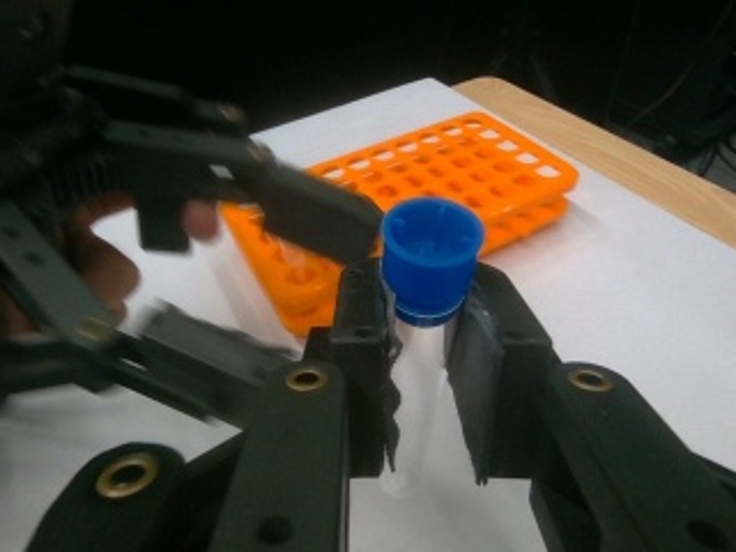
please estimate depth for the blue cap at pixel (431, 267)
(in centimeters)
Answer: 7.1 centimeters
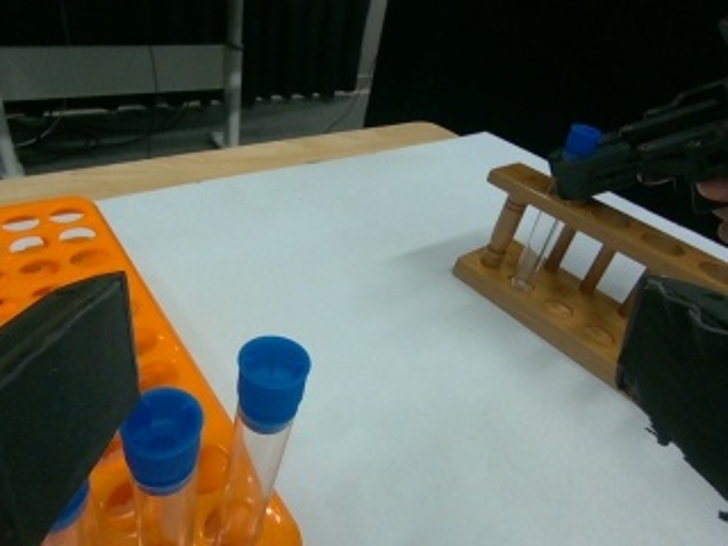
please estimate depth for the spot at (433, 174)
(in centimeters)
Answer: 51.8 centimeters
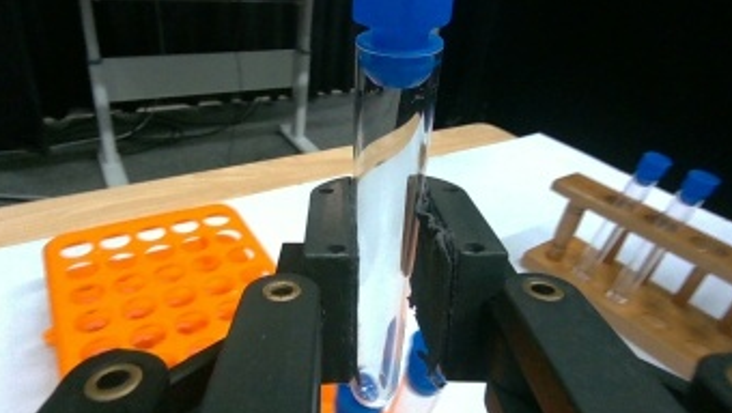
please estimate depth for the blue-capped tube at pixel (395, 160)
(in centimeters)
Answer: 7.4 centimeters
